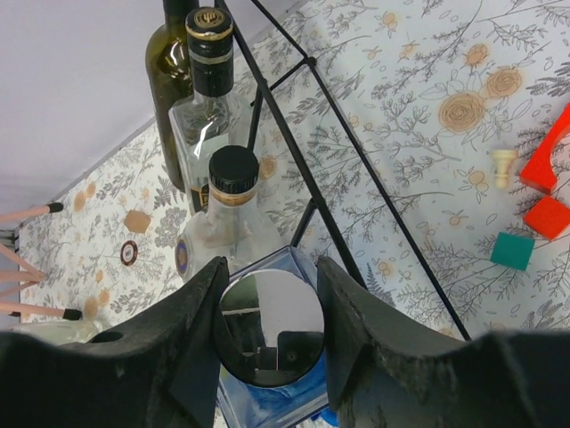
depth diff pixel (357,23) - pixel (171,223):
-4.4 in
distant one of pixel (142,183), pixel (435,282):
Pixel (142,183)
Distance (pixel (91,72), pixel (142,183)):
6.8 in
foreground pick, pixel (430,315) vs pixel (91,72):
Pixel (430,315)
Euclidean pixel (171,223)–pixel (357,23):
14.0 in
